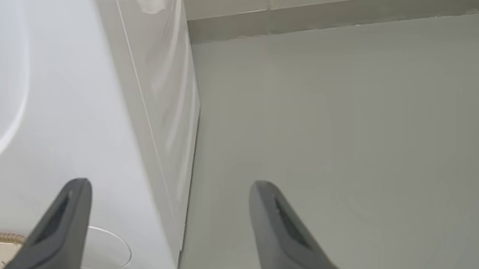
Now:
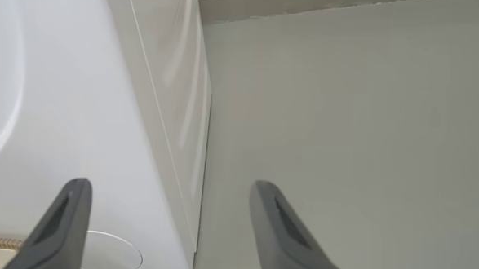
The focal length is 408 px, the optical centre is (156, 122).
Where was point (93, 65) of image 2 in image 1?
[88, 74]
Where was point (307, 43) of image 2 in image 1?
[290, 61]
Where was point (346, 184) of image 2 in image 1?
[321, 190]
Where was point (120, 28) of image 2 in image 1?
[112, 43]
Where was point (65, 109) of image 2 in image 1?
[63, 113]
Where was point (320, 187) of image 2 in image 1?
[297, 193]
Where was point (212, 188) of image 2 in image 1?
[198, 193]
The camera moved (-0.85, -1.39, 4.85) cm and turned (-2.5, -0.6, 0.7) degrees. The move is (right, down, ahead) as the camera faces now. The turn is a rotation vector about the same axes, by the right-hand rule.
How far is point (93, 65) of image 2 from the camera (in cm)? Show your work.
Same point in image 1: (88, 74)
Lens distortion: small
Corrected for the turn = (88, 74) rotated by (2.5, 0.6, -0.7) degrees = (91, 57)
Parallax in y = 57 - 65 = -8 px, too small to triangulate
Estimated depth ≈ 30.9 cm
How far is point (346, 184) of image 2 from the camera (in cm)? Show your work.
Same point in image 1: (321, 190)
Lens distortion: small
Corrected for the turn = (321, 190) rotated by (2.5, 0.6, -0.7) degrees = (326, 170)
Parallax in x = 326 - 346 = -20 px
Pixels from centre = 326 - 156 = 170 px
Depth = (focal length * move right - pixels from centre * move ahead) / parallax = (408 * (-0.85) - 170 * 4.85) / (-20) = (-346.8 - 824.5) / (-20) = -1171.3 / (-20) = 58.6 cm
